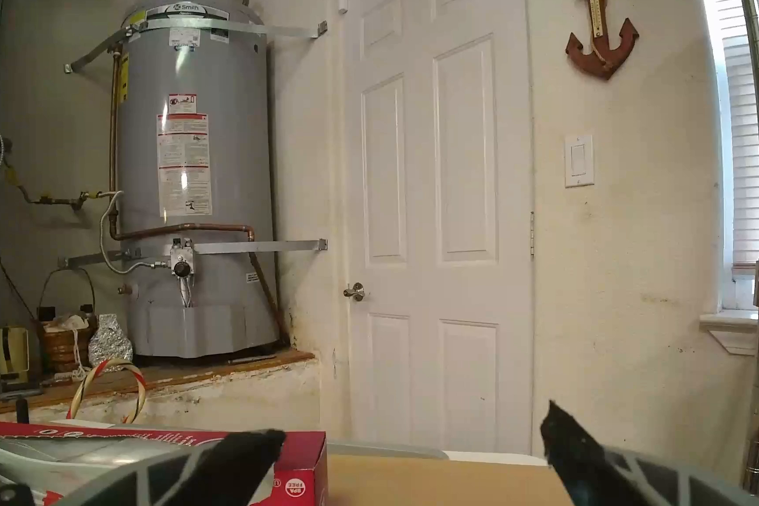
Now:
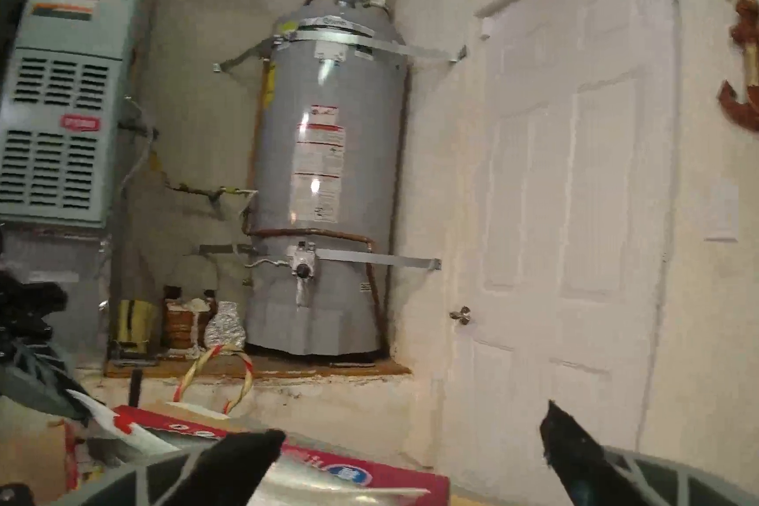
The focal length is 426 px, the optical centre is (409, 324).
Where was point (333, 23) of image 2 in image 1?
[184, 9]
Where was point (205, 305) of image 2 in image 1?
[84, 322]
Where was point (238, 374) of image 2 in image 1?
[129, 388]
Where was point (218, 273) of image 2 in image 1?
[92, 285]
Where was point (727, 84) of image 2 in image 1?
[573, 37]
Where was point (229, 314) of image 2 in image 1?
[110, 328]
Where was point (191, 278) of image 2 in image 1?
[64, 295]
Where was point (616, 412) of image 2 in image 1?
[509, 360]
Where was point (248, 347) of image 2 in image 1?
[136, 359]
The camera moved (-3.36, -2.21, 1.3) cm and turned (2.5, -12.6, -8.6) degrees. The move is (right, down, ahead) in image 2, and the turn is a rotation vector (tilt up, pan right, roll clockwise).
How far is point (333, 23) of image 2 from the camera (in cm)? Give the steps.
In image 1: (184, 9)
Lens distortion: too large to triangulate
Estimated depth ≈ 160.5 cm
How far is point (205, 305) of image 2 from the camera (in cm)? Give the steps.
In image 1: (84, 322)
Lens distortion: too large to triangulate
Estimated depth ≈ 166.6 cm
